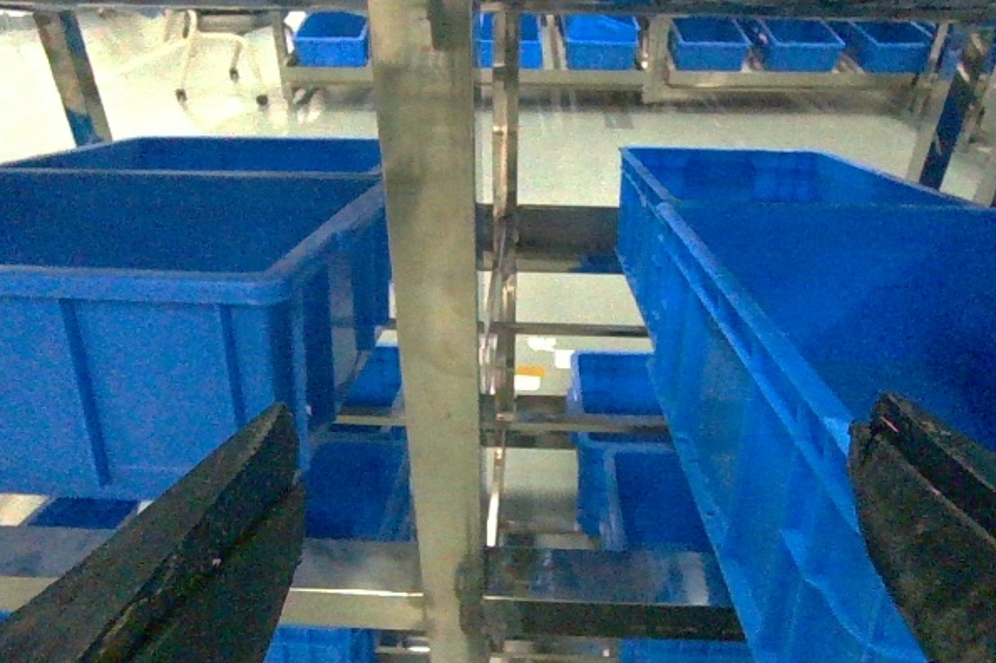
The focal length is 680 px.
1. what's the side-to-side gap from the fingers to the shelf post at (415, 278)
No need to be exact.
55 mm left, roughly.
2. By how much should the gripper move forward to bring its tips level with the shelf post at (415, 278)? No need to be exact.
Looks like 179 mm.
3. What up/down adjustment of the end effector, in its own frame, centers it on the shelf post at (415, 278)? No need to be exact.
Move 81 mm down.
